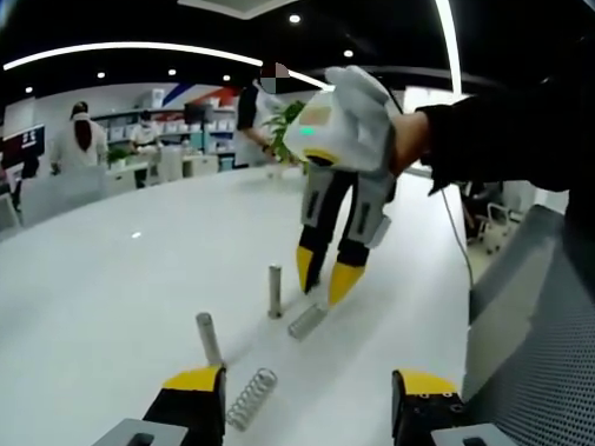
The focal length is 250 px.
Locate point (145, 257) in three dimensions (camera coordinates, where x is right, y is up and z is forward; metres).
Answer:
(-0.254, -0.048, 0.358)

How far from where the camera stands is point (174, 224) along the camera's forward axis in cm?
51.5

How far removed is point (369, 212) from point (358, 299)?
123mm

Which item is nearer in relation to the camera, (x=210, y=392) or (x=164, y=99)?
(x=210, y=392)

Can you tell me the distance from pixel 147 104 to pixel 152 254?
4488 mm

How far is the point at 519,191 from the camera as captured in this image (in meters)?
3.173

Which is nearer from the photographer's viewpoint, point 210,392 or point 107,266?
point 210,392

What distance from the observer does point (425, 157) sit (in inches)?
9.35

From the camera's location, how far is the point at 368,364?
0.605 ft

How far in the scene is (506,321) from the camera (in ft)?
0.666

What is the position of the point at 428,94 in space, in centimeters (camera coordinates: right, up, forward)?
(231.2, 245.9, 370.4)

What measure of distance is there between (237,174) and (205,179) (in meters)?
0.180

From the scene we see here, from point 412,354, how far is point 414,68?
464.2 cm

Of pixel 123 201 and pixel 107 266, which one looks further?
pixel 123 201

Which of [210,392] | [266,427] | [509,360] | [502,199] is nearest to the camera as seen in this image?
[210,392]

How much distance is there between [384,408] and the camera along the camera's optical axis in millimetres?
138

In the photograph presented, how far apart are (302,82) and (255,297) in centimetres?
539.6

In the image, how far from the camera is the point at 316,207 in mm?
239

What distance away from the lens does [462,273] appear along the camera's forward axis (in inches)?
13.56

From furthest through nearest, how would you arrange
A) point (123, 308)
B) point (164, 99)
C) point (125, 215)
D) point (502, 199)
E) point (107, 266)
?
1. point (164, 99)
2. point (502, 199)
3. point (125, 215)
4. point (107, 266)
5. point (123, 308)

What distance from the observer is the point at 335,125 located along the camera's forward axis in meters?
0.155

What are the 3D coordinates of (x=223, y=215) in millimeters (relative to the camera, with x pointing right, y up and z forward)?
(-176, 19, 575)

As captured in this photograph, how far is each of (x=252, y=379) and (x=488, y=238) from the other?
394.6cm
